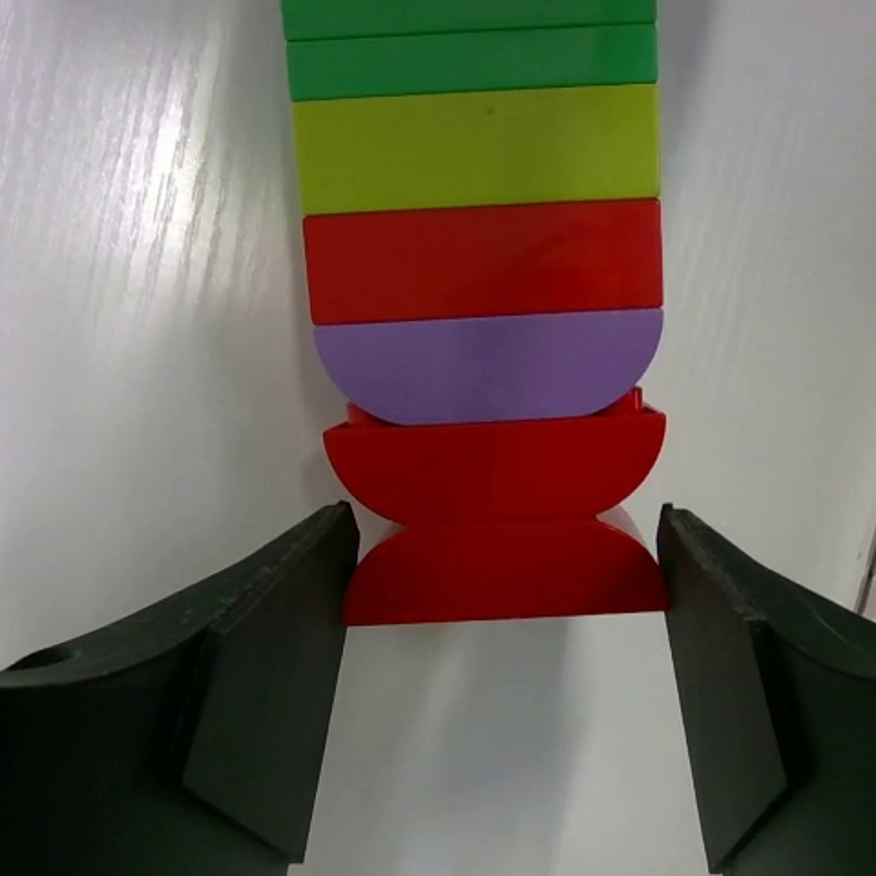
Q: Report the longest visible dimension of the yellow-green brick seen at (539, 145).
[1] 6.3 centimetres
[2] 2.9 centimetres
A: 1
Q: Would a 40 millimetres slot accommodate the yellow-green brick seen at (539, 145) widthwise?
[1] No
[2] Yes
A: 2
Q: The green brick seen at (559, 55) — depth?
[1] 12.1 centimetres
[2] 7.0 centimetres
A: 1
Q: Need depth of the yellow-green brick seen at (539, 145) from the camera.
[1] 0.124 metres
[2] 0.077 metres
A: 1
